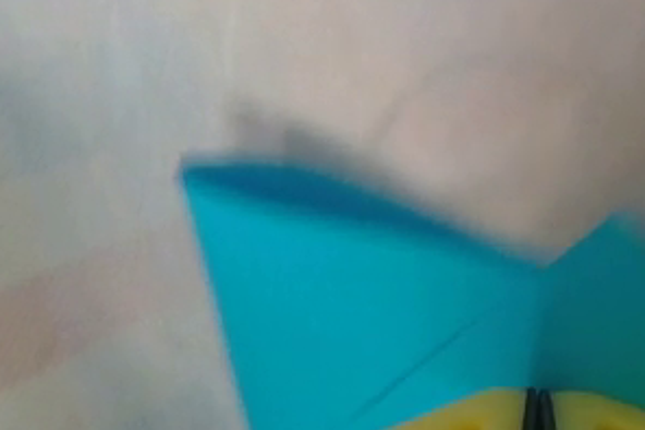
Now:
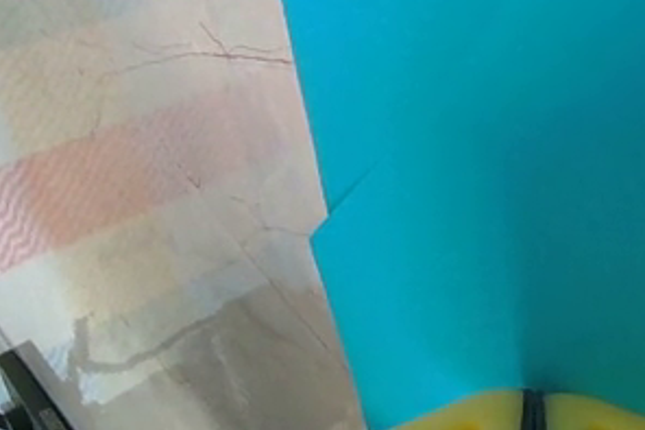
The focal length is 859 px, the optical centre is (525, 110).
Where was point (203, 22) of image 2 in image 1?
[132, 279]
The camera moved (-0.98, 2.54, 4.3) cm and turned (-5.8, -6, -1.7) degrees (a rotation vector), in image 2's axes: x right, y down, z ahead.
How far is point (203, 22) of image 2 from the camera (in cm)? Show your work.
Same point in image 1: (132, 279)
Lens distortion: small
Corrected for the turn = (132, 279) rotated by (5.8, 6, 1.7) degrees = (237, 175)
Shift in y = 175 - 22 = 153 px
Pixels from centre = 175 - 110 = 65 px
Depth = (focal length · move down - pixels from centre · move ahead) / shift = (859 · 2.54 - 65 · 4.3) / 153 = (2181.86 - 279.5) / 153 = 1902.36 / 153 = 12.4 cm
